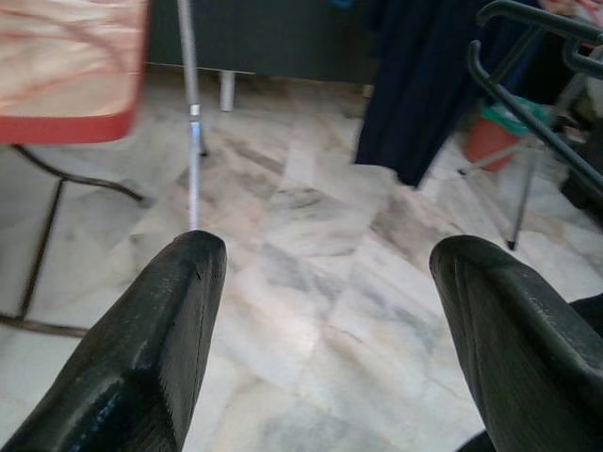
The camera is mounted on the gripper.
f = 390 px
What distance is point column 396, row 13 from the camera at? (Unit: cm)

Its depth is about 91.1 centimetres.

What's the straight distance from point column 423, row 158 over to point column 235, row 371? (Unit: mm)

Somewhere around 745 millimetres.

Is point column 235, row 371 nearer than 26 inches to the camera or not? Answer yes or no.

No.

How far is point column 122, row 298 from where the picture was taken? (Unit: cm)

Roughly 6.7 centimetres from the viewpoint.

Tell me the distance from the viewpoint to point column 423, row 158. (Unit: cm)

Close to 107.9 centimetres.

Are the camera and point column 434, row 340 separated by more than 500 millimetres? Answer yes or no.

Yes.

